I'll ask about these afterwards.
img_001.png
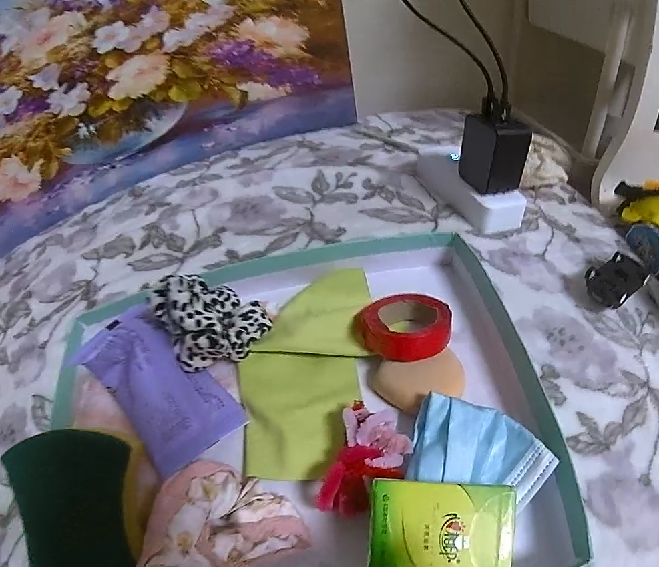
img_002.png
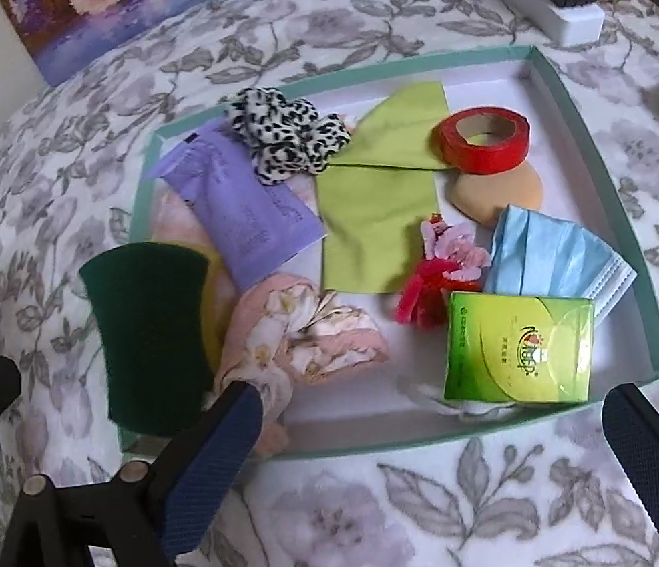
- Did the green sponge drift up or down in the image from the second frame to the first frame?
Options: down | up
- down
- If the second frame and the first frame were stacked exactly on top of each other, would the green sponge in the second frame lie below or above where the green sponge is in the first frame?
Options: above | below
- above
